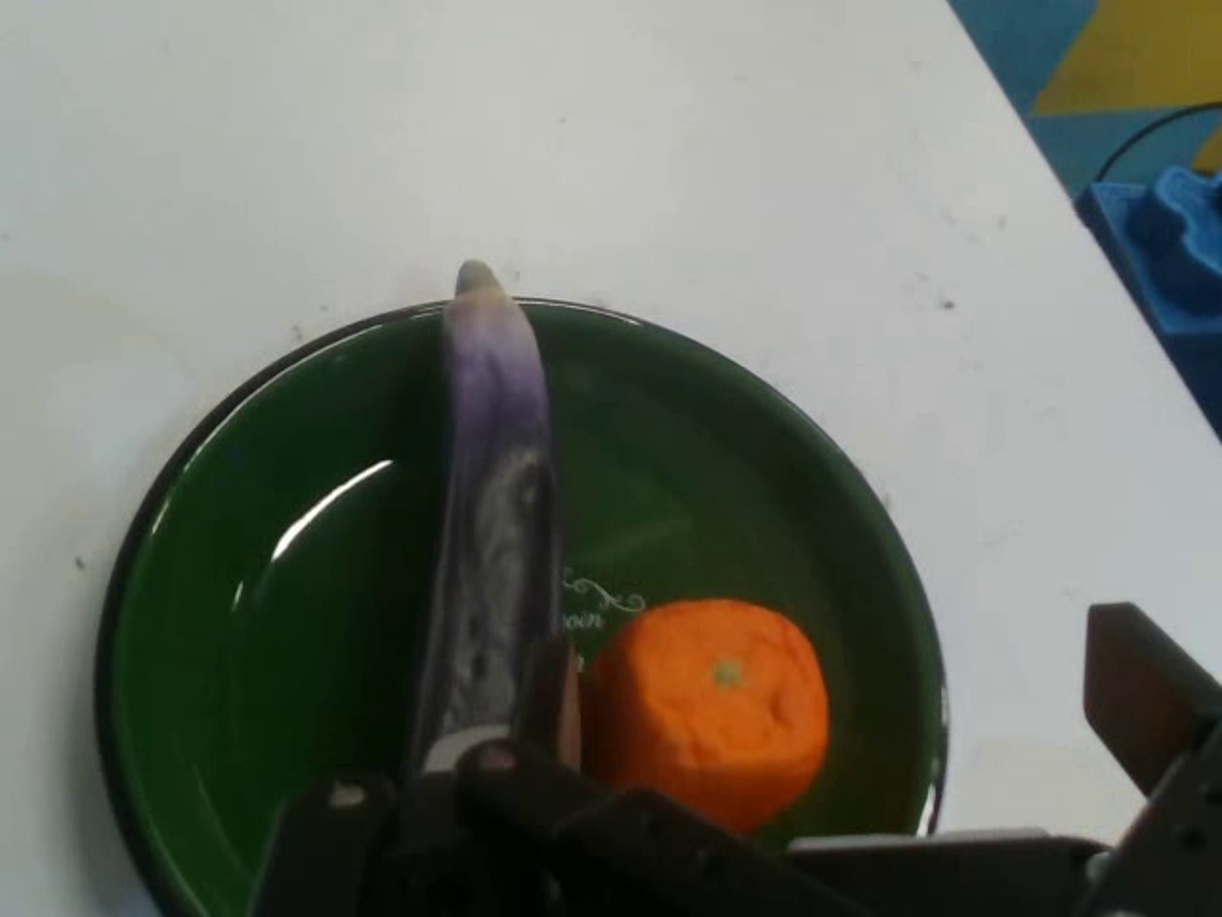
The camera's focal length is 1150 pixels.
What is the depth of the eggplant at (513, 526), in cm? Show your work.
Physical size ~ 3.0 cm
Edges: (444, 520), (558, 530)
Size in the image = sqrt((558 - 444)**2 + (530 - 520)**2) = 114 px
Depth = focal length * physical size / size in the image = 1150 * 3.0 / 114 = 30.3 cm
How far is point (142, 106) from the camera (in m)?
0.416
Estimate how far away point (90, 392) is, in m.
0.350
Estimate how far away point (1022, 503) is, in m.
0.412
